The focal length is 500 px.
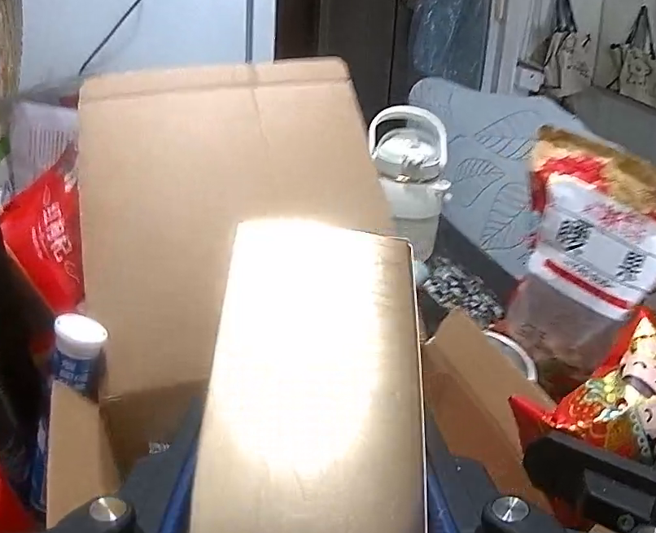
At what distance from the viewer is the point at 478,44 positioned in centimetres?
183.0

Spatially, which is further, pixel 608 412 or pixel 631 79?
pixel 631 79

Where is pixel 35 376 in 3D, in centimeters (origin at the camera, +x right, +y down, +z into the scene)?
(-18.7, 7.0, 27.5)

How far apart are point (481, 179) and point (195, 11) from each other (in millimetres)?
581

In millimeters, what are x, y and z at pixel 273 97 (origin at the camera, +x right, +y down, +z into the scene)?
(-43, -137, 387)

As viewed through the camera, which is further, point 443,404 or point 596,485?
point 443,404

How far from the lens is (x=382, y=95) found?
121.85 inches

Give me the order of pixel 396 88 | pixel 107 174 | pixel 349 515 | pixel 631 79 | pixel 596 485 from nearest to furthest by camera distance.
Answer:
pixel 349 515
pixel 596 485
pixel 107 174
pixel 631 79
pixel 396 88

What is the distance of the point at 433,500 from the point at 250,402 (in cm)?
4.0

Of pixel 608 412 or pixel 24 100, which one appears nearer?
pixel 608 412

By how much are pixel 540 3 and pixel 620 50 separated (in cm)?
59.6

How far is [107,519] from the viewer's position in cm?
6.9

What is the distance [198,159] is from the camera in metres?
0.350

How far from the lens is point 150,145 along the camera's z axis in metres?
0.343

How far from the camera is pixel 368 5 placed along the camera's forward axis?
299.1 cm

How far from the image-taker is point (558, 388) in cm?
38.7

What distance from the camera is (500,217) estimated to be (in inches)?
28.90

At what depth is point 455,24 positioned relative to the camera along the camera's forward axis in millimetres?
1893

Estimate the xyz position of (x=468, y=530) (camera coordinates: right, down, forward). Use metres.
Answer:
(0.024, 0.043, 0.072)

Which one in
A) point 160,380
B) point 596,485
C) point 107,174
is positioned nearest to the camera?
point 596,485

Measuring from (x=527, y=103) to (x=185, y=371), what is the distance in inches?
27.54

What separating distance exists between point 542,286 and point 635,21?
93.04 inches

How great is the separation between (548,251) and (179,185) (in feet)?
0.963
